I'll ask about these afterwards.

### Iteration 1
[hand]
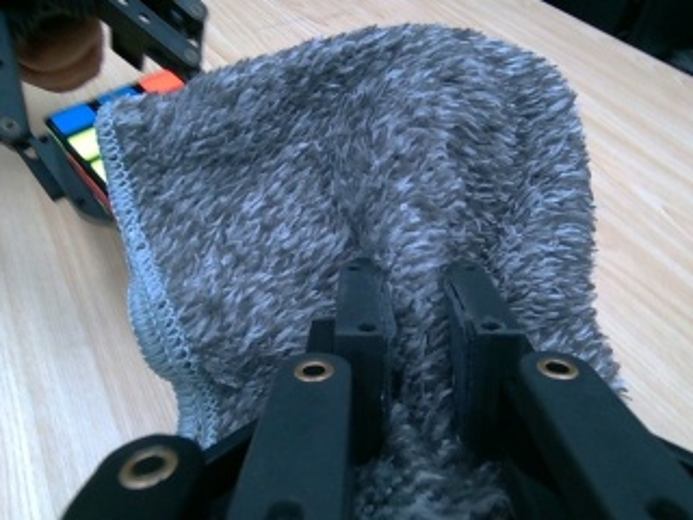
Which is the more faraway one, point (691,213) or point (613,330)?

point (691,213)

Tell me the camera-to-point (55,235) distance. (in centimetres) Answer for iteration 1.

26.7

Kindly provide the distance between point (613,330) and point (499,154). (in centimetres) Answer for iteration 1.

16.9


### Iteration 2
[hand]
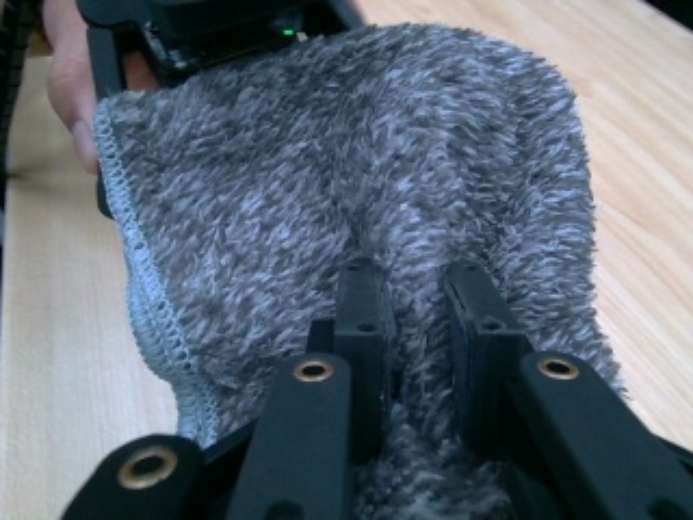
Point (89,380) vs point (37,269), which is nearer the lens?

point (89,380)

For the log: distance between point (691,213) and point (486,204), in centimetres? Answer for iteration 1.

26.9


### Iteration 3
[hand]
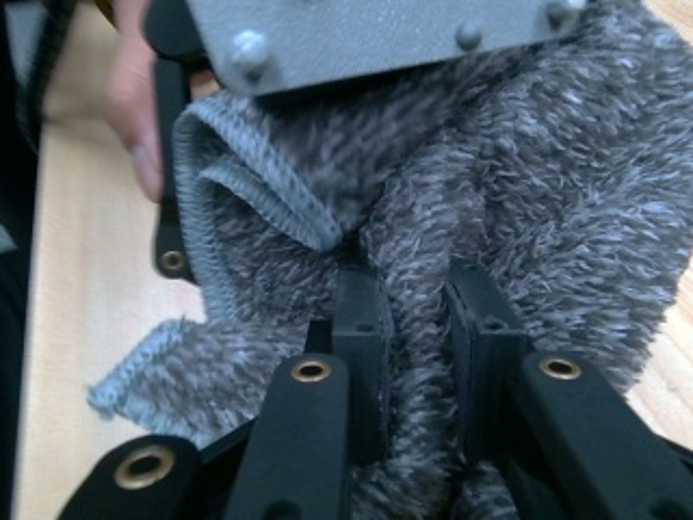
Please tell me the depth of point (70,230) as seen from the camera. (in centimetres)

21.8

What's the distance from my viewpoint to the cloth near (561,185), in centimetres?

9.6

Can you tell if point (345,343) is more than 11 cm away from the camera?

No.


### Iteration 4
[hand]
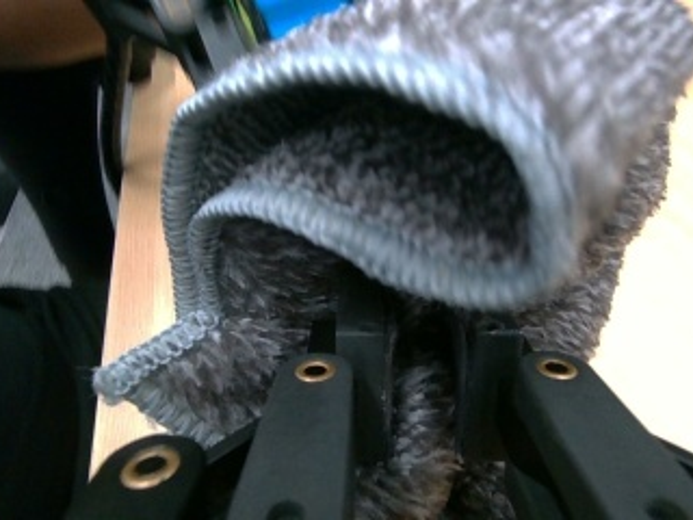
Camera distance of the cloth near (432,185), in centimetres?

6.6

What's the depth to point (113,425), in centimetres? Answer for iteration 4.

19.7


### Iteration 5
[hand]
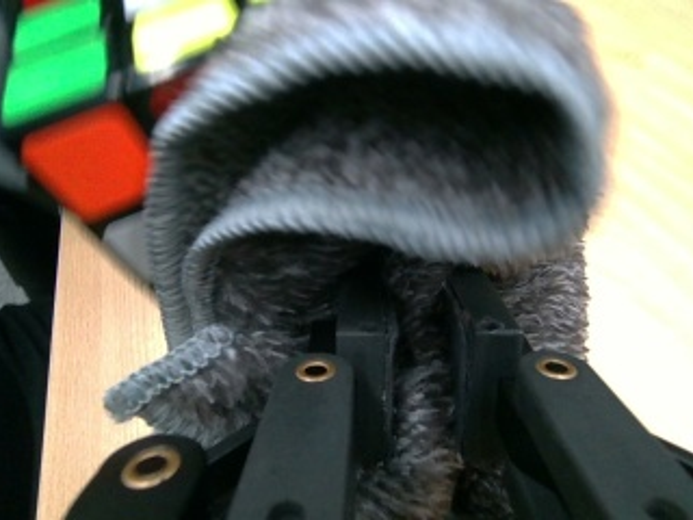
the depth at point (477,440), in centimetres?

7.6

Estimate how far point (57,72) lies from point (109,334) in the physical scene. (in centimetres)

15.6

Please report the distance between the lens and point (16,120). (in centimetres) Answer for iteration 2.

31.7

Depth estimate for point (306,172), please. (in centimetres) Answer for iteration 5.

7.2


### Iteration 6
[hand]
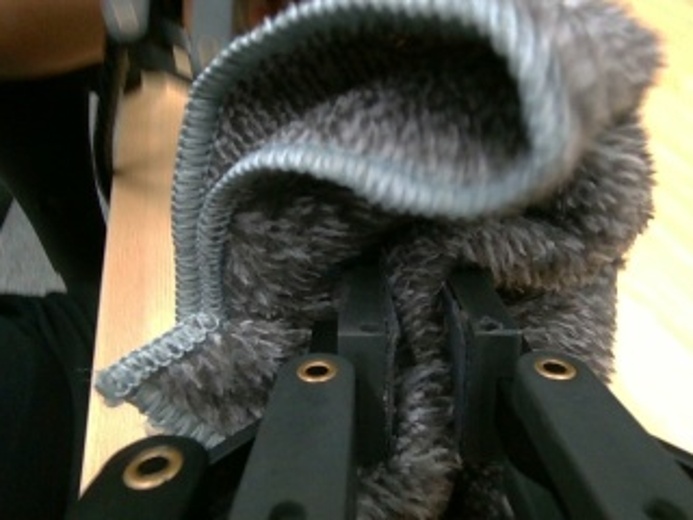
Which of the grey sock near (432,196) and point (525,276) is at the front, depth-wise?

grey sock near (432,196)

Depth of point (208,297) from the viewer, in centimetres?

10.2

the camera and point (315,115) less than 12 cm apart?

Yes.

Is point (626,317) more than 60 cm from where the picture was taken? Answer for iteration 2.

No.

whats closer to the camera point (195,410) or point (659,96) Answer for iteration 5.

point (195,410)

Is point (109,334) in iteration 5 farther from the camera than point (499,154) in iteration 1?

Yes.

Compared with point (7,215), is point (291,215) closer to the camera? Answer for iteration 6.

Yes.

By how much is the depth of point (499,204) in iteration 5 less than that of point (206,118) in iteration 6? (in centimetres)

2.7

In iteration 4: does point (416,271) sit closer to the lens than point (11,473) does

Yes.

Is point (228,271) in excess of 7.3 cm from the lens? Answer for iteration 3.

Yes.

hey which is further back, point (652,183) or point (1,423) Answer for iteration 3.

point (1,423)

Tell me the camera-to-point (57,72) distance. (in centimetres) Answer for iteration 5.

9.4

